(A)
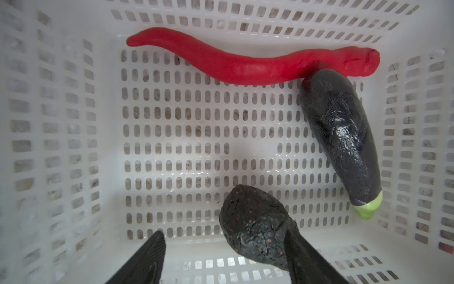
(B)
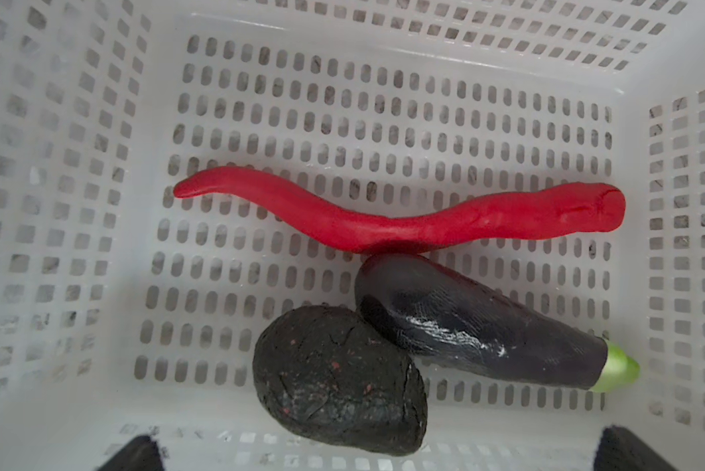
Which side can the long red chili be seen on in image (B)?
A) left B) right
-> B
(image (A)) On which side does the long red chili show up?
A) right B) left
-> A
